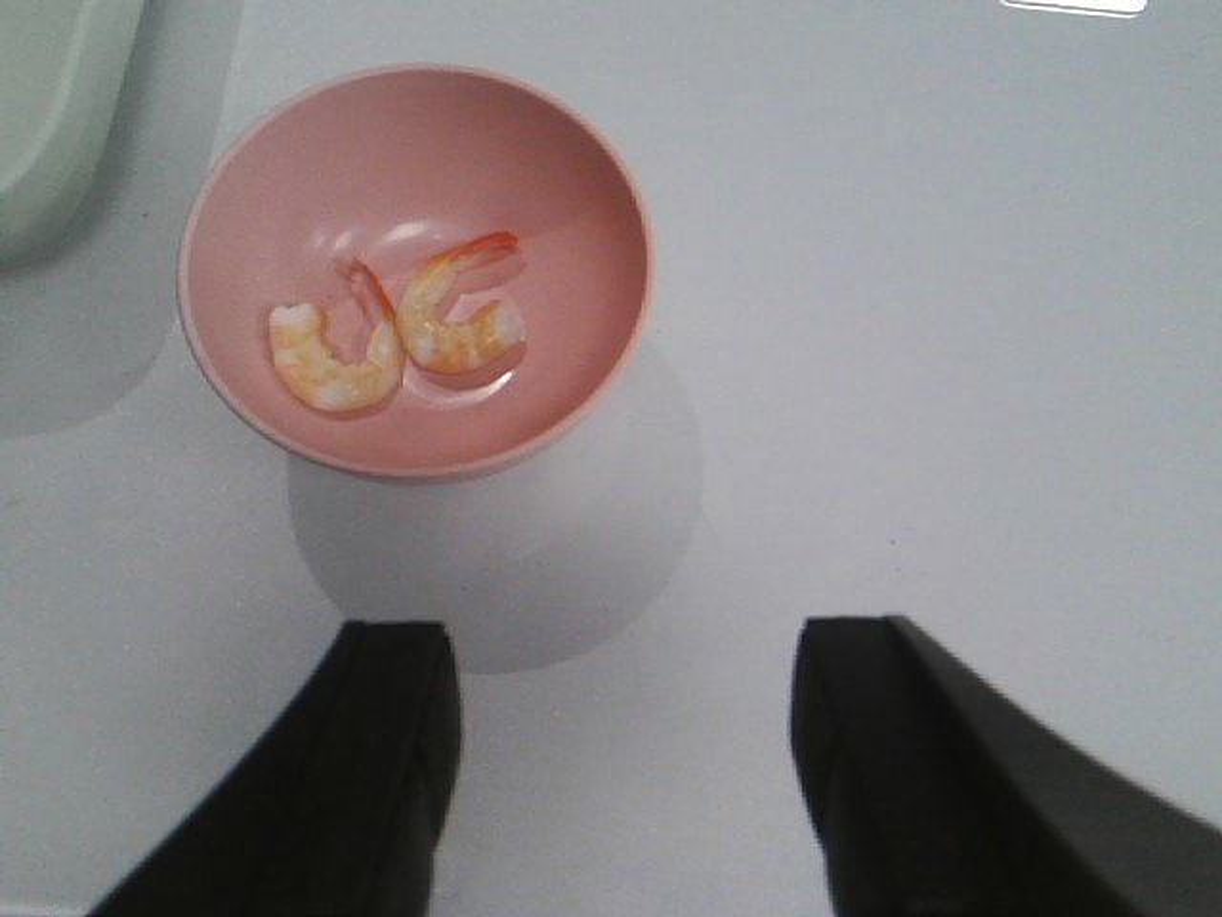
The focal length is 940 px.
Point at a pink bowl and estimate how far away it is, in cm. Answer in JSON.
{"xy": [388, 167], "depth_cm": 30.9}
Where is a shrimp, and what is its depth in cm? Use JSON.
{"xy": [329, 383], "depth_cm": 29.7}
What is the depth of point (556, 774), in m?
0.284
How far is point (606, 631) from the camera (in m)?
0.299
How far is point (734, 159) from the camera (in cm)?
36.0
